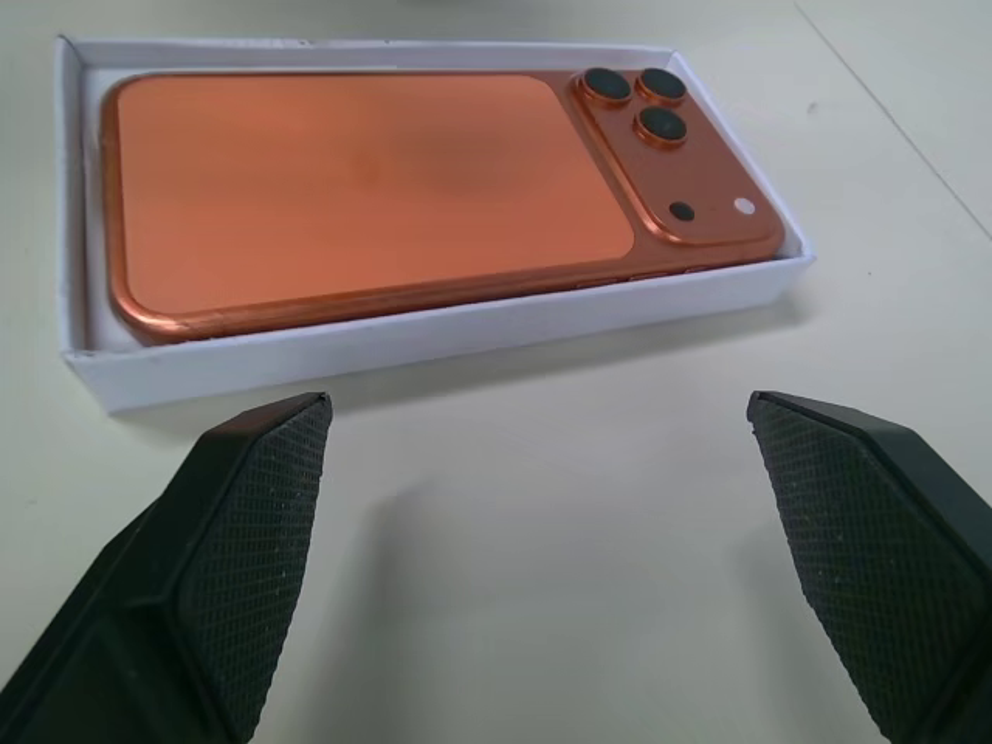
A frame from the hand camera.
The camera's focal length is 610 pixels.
### Assuming the axes x right, y down, z forward, what is the location of the phone in centimeters relative to the camera?
(-2.6, -4.9, 14.4)

